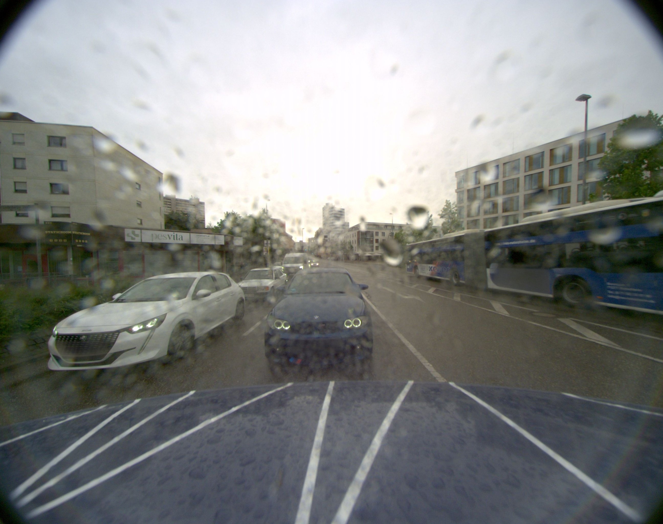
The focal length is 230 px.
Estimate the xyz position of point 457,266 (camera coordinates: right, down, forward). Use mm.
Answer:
(6732, 98, 12585)

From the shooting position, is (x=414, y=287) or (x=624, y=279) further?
(x=414, y=287)

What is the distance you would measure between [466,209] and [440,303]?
49.3 m

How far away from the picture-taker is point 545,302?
8.48 meters

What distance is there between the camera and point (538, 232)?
7.69 metres

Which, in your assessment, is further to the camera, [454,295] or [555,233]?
[454,295]

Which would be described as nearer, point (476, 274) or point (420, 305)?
point (420, 305)

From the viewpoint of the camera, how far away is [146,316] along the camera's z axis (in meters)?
3.82

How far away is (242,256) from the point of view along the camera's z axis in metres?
37.1

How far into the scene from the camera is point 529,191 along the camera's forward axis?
40.4 meters

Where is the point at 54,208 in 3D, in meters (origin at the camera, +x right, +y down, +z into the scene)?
(-32.67, -6.51, 27.32)

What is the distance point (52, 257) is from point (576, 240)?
26.2 metres

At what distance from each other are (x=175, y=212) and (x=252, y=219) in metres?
27.8

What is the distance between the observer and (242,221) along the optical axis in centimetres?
4343

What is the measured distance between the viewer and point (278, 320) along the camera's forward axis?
142 inches

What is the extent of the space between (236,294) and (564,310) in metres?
9.90

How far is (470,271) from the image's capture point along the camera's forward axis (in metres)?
11.4

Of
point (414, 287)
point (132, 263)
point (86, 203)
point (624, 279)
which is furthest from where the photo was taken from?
point (86, 203)

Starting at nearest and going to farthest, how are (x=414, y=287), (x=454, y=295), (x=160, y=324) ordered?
(x=160, y=324) → (x=454, y=295) → (x=414, y=287)

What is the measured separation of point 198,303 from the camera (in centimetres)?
452

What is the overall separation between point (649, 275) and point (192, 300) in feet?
32.6

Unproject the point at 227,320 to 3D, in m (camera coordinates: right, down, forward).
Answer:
(-2.62, 1.39, 5.80)

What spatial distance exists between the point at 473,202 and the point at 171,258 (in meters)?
52.9
